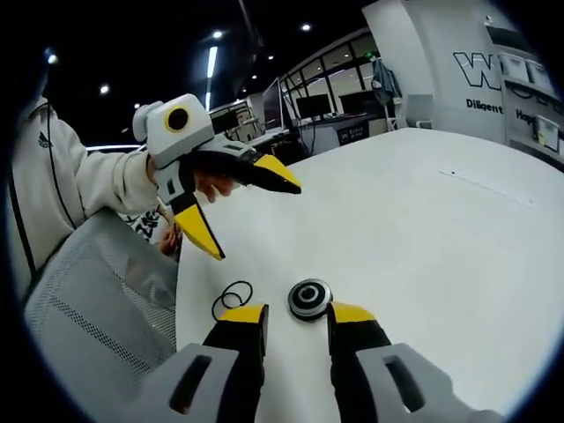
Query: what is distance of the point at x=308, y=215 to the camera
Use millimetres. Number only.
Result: 324
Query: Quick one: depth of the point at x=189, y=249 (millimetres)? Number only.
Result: 344
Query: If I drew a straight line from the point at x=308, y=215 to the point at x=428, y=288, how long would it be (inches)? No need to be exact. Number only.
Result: 9
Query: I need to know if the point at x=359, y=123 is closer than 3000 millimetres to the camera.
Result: Yes.
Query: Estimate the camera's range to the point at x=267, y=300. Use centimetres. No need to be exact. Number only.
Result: 19
